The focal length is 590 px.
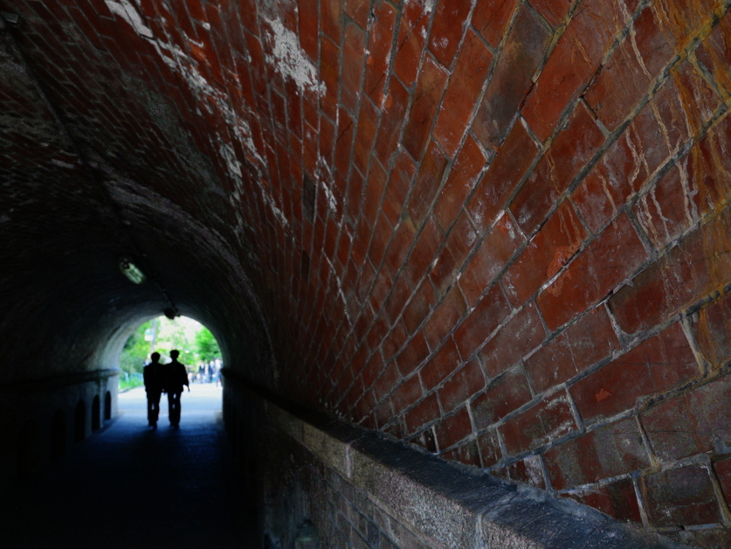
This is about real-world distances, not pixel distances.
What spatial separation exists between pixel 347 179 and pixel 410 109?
711 mm

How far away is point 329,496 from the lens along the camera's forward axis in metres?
4.27

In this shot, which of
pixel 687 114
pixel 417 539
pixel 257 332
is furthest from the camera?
pixel 257 332

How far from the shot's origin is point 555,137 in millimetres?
1347

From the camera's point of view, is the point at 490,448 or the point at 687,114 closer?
the point at 687,114

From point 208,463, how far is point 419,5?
13.6 meters

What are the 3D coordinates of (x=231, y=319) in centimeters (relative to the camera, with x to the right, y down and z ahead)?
(-254, 86, 1126)

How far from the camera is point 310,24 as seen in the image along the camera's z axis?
2109 millimetres

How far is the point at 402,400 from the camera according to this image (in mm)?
2731

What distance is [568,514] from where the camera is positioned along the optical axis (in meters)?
1.56

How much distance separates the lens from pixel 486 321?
1810 millimetres

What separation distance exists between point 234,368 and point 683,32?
51.4 feet

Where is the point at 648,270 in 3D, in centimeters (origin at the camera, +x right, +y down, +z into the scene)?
(58, -1, 120)

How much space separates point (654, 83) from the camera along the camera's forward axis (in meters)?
1.08

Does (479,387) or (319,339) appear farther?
(319,339)

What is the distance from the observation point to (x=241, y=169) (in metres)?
3.81

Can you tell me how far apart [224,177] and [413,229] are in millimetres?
2519

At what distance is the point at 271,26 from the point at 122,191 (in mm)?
4565

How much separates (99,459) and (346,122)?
46.0 feet

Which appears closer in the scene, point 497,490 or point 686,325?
point 686,325

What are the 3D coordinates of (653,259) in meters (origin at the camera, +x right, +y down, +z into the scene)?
(0.58, -0.03, 1.18)

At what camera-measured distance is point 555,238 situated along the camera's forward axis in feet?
4.71

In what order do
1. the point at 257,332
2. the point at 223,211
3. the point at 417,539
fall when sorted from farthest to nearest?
the point at 257,332
the point at 223,211
the point at 417,539
